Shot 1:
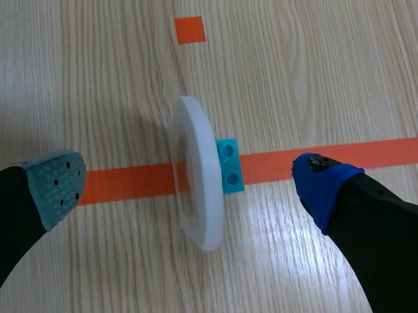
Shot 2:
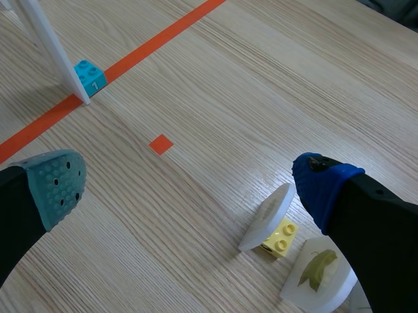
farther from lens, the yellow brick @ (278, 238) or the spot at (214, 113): spot at (214, 113)
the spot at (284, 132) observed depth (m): 0.300
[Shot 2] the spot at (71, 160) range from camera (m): 0.098
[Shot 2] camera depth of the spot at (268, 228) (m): 0.176
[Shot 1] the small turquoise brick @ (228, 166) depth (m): 0.146
